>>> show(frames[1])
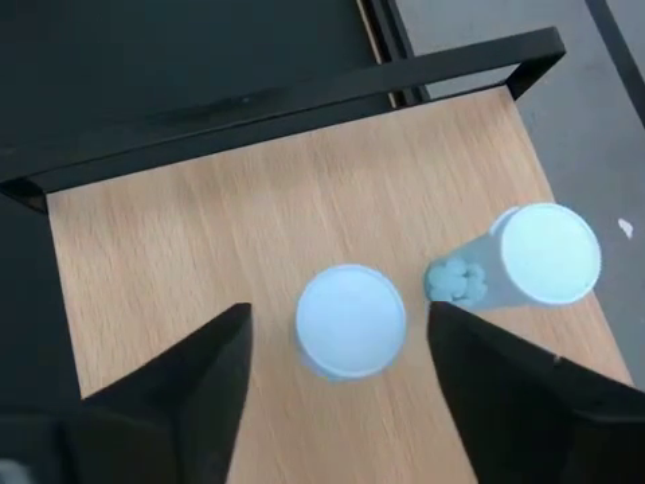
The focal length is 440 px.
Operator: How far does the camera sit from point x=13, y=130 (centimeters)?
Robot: 31.3
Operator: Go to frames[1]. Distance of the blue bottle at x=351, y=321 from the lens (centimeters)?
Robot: 10.4
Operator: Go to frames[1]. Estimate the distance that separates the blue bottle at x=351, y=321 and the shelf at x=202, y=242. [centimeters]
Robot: 8.2
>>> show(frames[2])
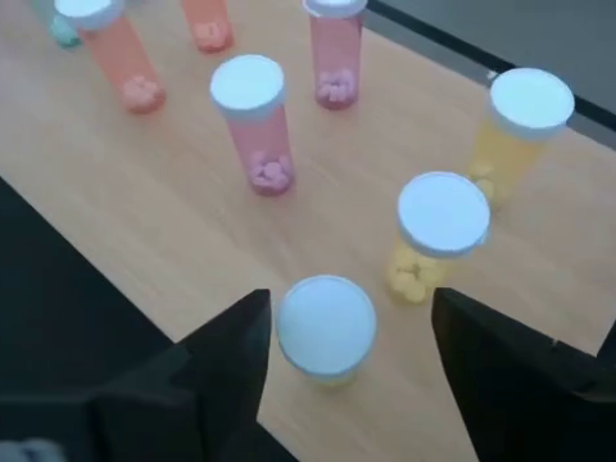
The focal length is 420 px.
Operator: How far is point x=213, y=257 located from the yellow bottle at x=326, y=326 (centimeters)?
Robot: 9.3
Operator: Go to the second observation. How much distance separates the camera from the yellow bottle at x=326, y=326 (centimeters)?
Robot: 10.5
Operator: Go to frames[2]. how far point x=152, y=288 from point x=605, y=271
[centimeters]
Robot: 19.2
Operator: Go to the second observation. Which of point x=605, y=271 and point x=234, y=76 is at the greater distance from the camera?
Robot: point x=605, y=271
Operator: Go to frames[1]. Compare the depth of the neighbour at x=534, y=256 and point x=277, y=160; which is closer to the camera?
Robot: neighbour at x=534, y=256
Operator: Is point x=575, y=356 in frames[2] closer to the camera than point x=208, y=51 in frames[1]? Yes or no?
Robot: yes
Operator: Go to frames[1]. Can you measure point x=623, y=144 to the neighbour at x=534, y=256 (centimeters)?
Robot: 158.8
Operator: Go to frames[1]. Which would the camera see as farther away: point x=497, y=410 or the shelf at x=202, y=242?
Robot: shelf at x=202, y=242
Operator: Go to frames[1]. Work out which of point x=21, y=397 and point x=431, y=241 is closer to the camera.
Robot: point x=431, y=241
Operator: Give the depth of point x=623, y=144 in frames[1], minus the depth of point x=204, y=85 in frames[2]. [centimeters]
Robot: 116.9
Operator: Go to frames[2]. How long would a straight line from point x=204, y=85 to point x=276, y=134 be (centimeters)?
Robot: 9.5
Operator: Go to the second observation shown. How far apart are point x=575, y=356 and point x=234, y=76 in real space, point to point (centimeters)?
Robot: 13.1
